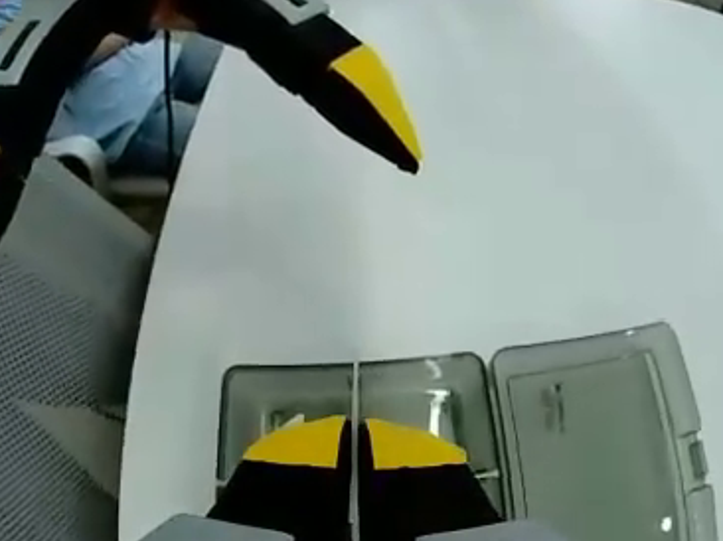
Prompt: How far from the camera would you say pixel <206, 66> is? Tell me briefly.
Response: Pixel <206, 66> is at a depth of 33.7 inches.

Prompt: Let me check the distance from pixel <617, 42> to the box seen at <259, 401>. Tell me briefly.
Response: Pixel <617, 42> and the box seen at <259, 401> are 21.9 inches apart.

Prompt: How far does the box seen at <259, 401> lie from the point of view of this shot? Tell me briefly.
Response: The distance between the lens and the box seen at <259, 401> is 7.3 inches.

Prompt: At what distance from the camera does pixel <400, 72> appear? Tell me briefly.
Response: Relative to the camera, pixel <400, 72> sits at a depth of 14.4 inches.

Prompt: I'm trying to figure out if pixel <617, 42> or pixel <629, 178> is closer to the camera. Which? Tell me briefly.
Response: Out of pixel <617, 42> and pixel <629, 178>, closest to the camera is pixel <629, 178>.

